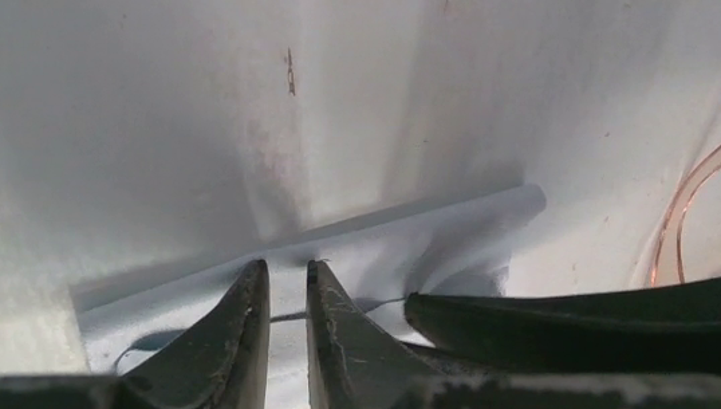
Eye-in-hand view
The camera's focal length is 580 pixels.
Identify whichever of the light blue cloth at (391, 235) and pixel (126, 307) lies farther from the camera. the light blue cloth at (391, 235)
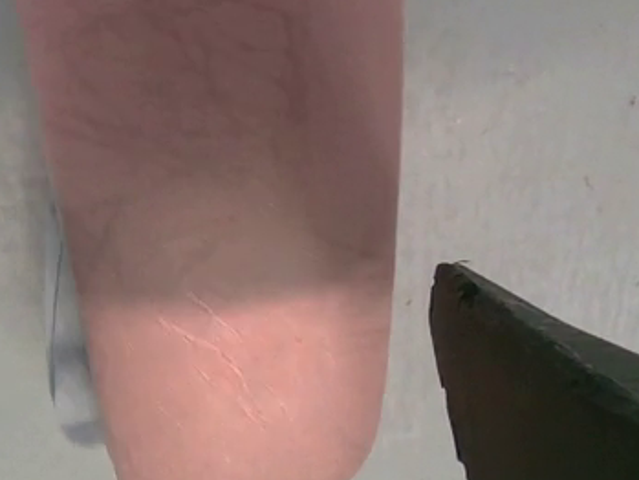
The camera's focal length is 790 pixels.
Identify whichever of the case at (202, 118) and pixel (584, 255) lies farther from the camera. pixel (584, 255)
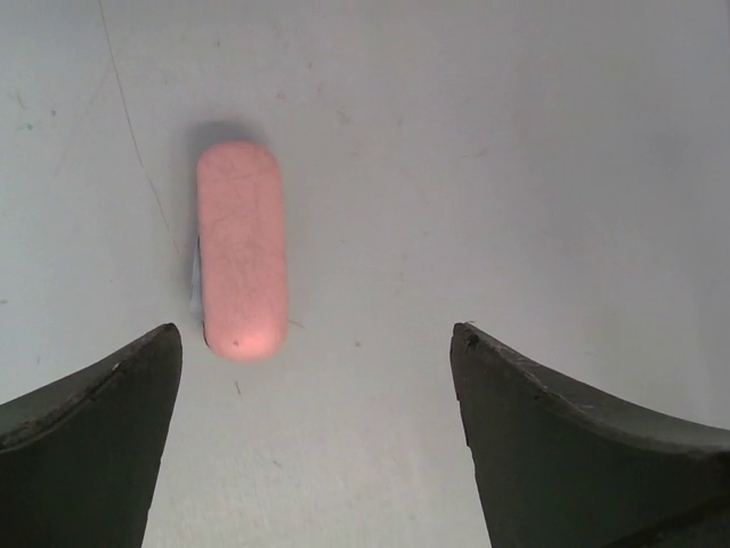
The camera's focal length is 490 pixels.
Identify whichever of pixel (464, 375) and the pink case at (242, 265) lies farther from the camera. the pink case at (242, 265)
